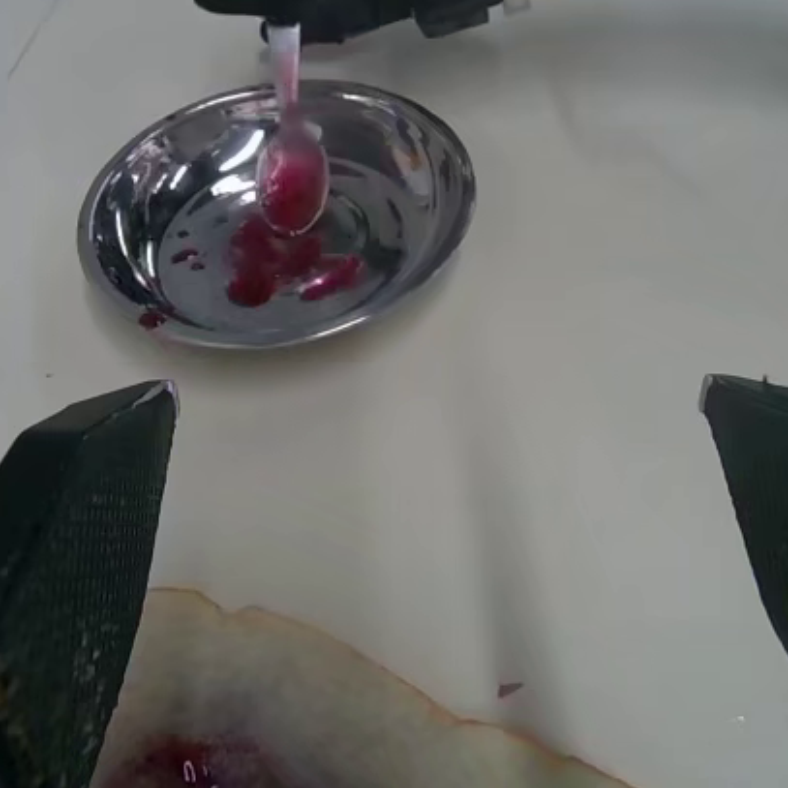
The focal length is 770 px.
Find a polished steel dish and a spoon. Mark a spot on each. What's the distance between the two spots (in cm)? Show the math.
Polished steel dish: pixel (171, 225), depth ≈ 29.1 cm
Spoon: pixel (291, 175), depth ≈ 27.8 cm
Offset in the image plane ≈ 5.0 cm
Depth offset = 29.1 - 27.8 = 1.3 cm
Total distance = sqrt(offset in the image plane^2 + depth offset^2) = sqrt(5.0^2 + 1.3^2) = 5.2 cm
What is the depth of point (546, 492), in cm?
21.1
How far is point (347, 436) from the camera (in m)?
0.23
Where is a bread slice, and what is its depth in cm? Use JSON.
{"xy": [248, 694], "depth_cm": 17.3}
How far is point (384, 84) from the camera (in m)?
0.35
